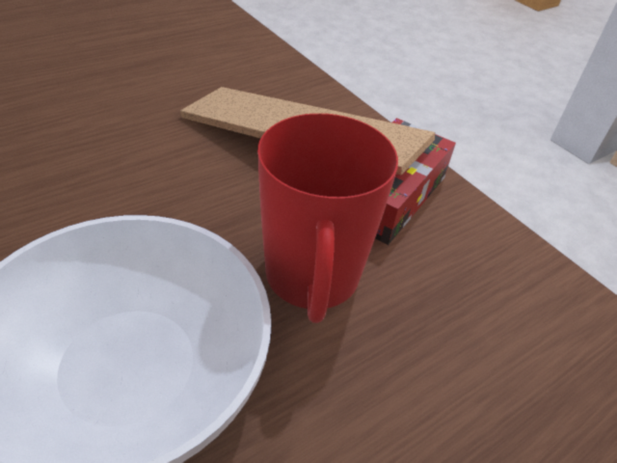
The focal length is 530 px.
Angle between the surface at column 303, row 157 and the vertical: 3°
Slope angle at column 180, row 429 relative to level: 31°
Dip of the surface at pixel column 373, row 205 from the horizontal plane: 87°
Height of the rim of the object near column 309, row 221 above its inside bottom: 4.1 in
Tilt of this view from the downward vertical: 45°
